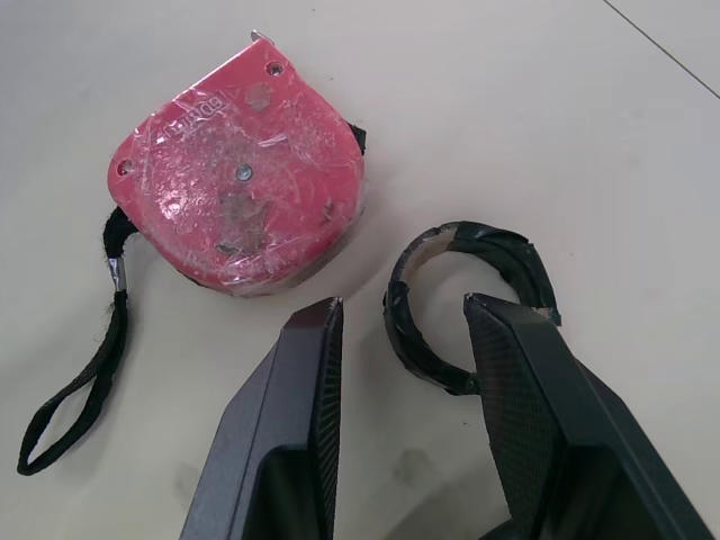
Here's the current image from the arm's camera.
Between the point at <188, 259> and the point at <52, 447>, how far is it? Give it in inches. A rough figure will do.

2 in

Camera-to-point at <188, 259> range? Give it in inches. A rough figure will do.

4 in

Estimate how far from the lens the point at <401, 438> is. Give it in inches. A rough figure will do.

4 in

